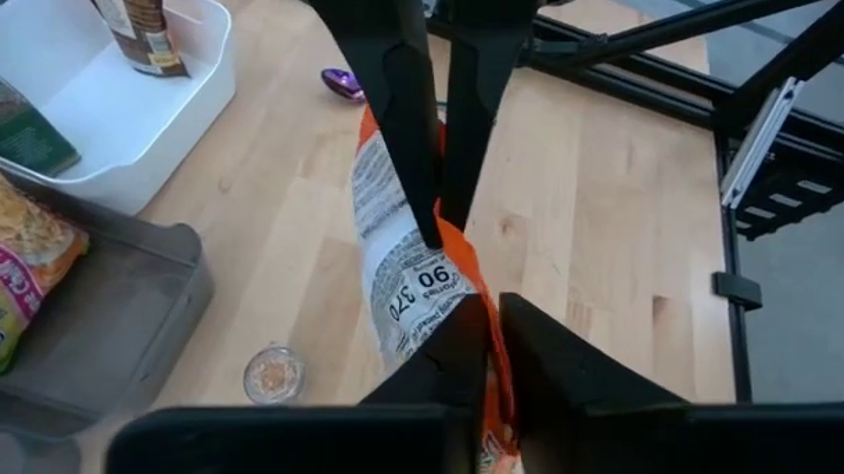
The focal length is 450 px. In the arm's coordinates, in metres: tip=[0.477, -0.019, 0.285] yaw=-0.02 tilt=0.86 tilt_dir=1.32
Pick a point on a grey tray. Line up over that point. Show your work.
Grey tray: at (132, 308)
Where the gripper would land: (369, 414)
Gap right in the image ~ -0.186 m
Gap up in the image ~ 0.071 m
Image right, in the arm's axes = (cos(yaw), sin(yaw)) = (cos(-0.02), sin(-0.02)) = (1.000, -0.020)
Image up, in the arm's axes = (-sin(yaw), cos(yaw)) = (0.020, 1.000)
Move = gap right * image right + gap up * image up = -0.186 * (1.000, -0.020) + 0.071 * (0.020, 1.000) = (-0.185, 0.075) m
Target = tip + move = (0.477, -0.019) + (-0.185, 0.075) = (0.292, 0.056) m
Distance to move = sqrt((-0.185)**2 + 0.075**2) = 0.200 m
Lined up to begin with (within 0.02 m)? 0.200 >= 0.02, so no
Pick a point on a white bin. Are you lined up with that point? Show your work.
White bin: at (118, 128)
Where the gripper would land: (369, 414)
Gap right in the image ~ -0.241 m
Gap up in the image ~ 0.230 m
Image right, in the arm's axes = (cos(yaw), sin(yaw)) = (cos(-0.02), sin(-0.02)) = (1.000, -0.020)
Image up, in the arm's axes = (-sin(yaw), cos(yaw)) = (0.020, 1.000)
Move = gap right * image right + gap up * image up = -0.241 * (1.000, -0.020) + 0.230 * (0.020, 1.000) = (-0.236, 0.235) m
Target = tip + move = (0.477, -0.019) + (-0.236, 0.235) = (0.241, 0.216) m
Distance to move = sqrt((-0.236)**2 + 0.235**2) = 0.333 m
Lined up (within 0.02 m)? 0.333 >= 0.02, so no
